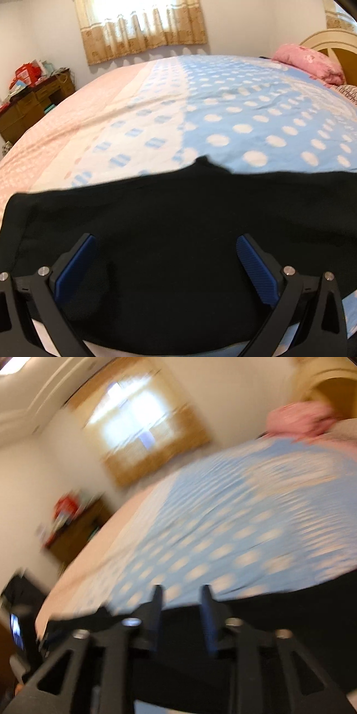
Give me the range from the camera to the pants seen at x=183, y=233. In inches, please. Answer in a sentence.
I'd say 4.9 in.
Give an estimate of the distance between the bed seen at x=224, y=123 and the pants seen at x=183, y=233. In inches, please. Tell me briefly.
~7.9 in
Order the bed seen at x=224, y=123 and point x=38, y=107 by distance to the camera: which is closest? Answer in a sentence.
The bed seen at x=224, y=123 sits closer.
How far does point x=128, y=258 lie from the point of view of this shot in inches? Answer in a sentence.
I'd say 4.5 in.
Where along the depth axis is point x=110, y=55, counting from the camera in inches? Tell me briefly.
Maybe 62.7 in.
